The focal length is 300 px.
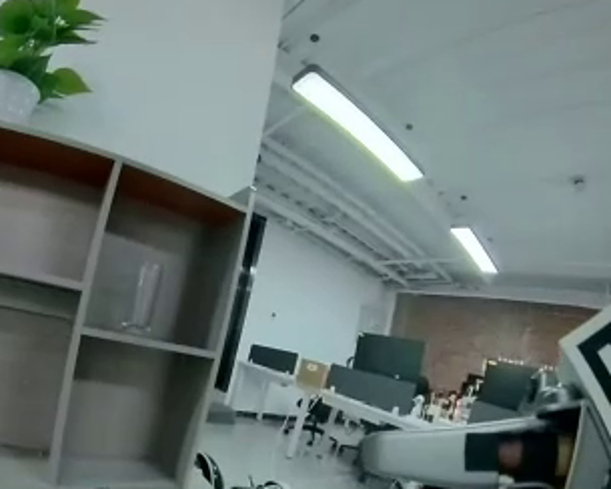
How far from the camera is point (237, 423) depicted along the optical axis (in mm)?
3080

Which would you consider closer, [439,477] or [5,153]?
[439,477]

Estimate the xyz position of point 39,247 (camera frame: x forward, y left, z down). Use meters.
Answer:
(0.403, 0.452, -0.028)

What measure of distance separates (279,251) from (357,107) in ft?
8.602

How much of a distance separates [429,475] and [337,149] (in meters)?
3.062

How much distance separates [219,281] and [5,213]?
426 mm

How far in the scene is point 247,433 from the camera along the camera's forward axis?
286.2cm

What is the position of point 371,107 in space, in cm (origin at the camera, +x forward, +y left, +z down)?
(249.7, -53.6, -104.4)

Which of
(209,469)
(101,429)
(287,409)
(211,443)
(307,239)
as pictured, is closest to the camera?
(101,429)

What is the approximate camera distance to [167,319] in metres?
0.560

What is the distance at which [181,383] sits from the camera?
0.528m

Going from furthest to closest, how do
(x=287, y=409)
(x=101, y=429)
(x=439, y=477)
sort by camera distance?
1. (x=287, y=409)
2. (x=101, y=429)
3. (x=439, y=477)

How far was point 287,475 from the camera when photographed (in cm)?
208.5

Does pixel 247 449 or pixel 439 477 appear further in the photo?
pixel 247 449

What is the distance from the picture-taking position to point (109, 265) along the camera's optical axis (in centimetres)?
49.2

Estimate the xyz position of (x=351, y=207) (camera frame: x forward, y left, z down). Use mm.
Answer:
(3760, -523, -422)

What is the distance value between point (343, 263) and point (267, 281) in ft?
4.996

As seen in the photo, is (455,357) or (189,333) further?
(455,357)

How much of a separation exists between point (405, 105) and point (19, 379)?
2.749 metres

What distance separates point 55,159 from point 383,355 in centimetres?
261.8

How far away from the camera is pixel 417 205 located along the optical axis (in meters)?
3.689

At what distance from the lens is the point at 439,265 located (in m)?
5.026

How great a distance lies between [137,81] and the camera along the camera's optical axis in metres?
0.595
